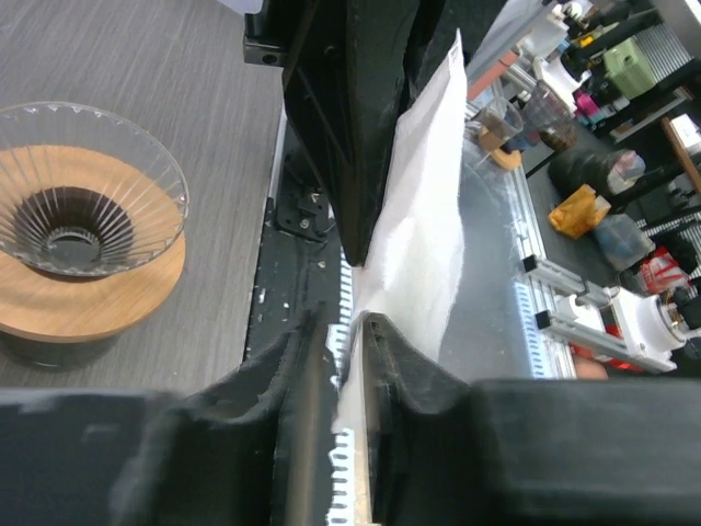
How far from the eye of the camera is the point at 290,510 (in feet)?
0.232

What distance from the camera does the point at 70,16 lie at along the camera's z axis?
0.469m

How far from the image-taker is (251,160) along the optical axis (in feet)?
1.730

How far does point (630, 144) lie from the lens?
13.452ft

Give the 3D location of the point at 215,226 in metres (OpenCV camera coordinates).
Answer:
(-0.145, -0.042, 0.458)

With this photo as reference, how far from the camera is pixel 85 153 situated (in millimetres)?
238

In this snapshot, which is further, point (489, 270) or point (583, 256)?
point (583, 256)

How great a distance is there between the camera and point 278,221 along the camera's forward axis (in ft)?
1.642

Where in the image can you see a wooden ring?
(100,312)

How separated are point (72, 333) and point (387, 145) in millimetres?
185

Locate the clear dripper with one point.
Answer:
[77, 209]

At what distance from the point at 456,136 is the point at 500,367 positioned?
557mm

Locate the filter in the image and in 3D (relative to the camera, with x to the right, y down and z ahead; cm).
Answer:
[422, 219], at (2.3, -1.5, 14.2)

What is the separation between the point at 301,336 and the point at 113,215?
199mm

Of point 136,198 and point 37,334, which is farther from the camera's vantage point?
point 136,198

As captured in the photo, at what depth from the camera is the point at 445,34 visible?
13.0cm

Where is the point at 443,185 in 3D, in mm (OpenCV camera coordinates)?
(30, -26, 142)

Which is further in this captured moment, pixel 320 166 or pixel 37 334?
pixel 37 334

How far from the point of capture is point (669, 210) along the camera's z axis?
3.494 meters

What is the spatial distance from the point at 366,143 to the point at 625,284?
12.415ft
